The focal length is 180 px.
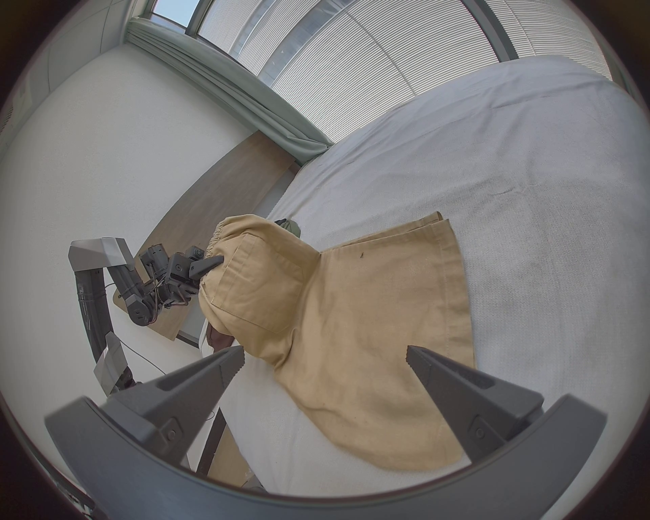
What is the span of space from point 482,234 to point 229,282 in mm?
323

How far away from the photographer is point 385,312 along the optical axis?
0.630 feet

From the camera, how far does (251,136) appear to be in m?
1.095

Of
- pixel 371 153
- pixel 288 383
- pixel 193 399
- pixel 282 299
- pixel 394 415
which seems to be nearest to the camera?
pixel 193 399

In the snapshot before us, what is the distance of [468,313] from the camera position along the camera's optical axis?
0.126 meters

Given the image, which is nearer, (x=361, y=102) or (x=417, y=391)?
(x=417, y=391)

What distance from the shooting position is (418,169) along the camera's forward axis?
28.9 centimetres

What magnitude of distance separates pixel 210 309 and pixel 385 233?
275mm

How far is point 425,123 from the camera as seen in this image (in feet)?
1.262

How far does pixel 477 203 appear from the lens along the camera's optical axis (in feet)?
0.555

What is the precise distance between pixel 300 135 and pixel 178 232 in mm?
1018

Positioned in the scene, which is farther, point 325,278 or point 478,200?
point 325,278

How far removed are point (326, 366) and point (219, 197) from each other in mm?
1091

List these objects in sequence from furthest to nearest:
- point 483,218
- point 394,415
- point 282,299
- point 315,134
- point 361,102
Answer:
point 315,134
point 361,102
point 282,299
point 483,218
point 394,415

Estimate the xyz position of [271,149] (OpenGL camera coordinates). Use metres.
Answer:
(-0.406, 0.864, -1.190)

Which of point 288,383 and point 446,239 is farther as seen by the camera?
point 288,383

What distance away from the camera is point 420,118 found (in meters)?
0.424

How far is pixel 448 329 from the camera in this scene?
0.435ft

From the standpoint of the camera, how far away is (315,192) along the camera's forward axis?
0.645 m

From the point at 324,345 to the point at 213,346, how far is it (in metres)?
0.484

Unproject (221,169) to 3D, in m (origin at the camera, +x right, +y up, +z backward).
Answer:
(-0.655, 0.587, -0.950)

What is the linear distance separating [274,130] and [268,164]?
0.248 meters

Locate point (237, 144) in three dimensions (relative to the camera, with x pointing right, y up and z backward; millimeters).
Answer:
(-629, 854, -1061)
